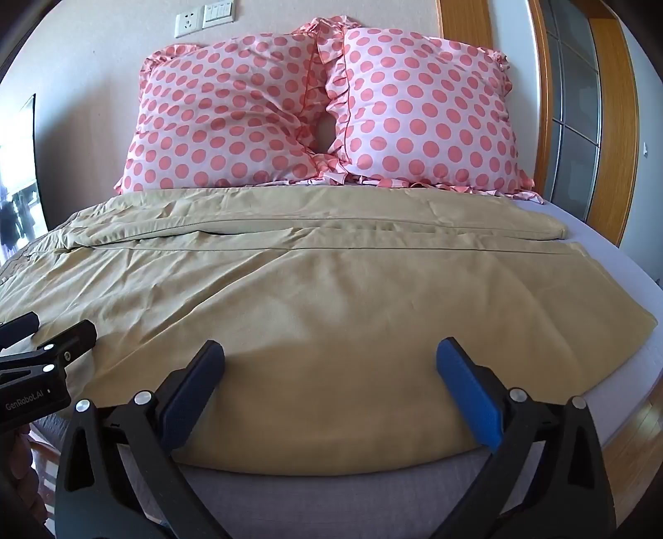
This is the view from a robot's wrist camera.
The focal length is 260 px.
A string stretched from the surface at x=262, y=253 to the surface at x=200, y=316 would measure 73 millimeters.
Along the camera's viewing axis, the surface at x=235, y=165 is 369 millimeters out.
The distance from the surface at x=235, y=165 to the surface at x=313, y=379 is 374 millimeters.
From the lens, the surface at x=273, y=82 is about 379 millimeters away.
